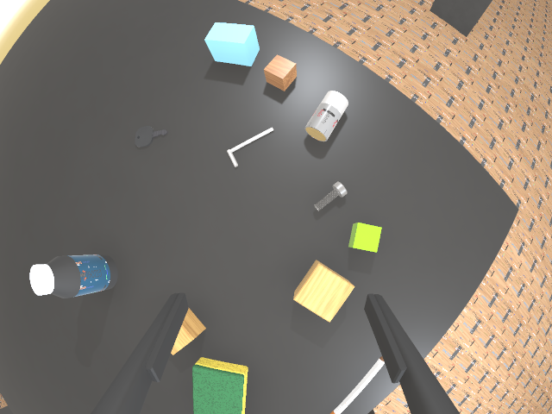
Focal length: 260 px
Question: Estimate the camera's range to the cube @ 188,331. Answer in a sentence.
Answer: The cube @ 188,331 is at a depth of 22.4 cm.

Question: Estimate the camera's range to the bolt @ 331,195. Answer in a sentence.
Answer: The bolt @ 331,195 is at a depth of 25.0 cm.

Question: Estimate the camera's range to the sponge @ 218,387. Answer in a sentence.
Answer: The sponge @ 218,387 is at a depth of 22.2 cm.

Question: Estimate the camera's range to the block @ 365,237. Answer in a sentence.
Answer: The block @ 365,237 is at a depth of 22.9 cm.

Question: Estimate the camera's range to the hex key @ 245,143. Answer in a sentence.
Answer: The hex key @ 245,143 is at a depth of 27.2 cm.

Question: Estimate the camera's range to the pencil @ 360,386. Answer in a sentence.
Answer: The pencil @ 360,386 is at a depth of 22.4 cm.

